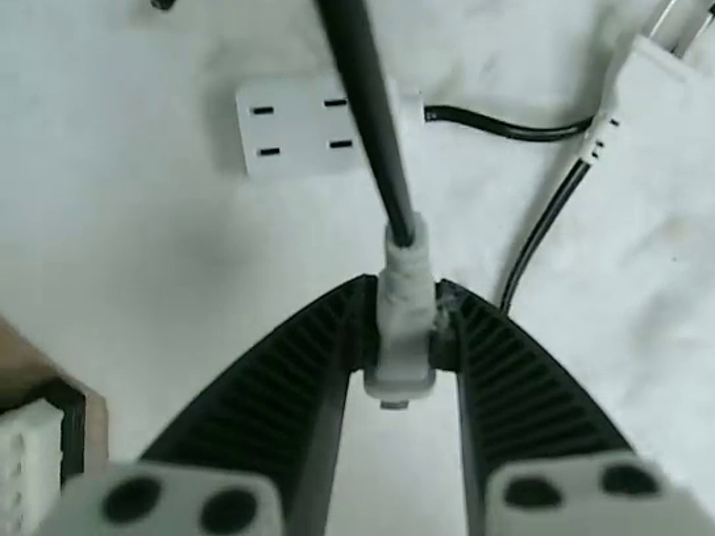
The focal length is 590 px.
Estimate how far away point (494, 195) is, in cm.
19.6
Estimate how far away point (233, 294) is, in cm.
20.5
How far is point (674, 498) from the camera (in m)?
0.074
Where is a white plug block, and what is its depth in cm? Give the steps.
Pixel: (296, 124)
Edges: (294, 76), (305, 176)
Span in the image = √((305 - 294)² + (176 - 76)²) = 101 px
Actual span ≈ 3.2 cm
Depth = focal length × actual span / span in the image = 590 × 3.2 / 101 = 18.7 cm
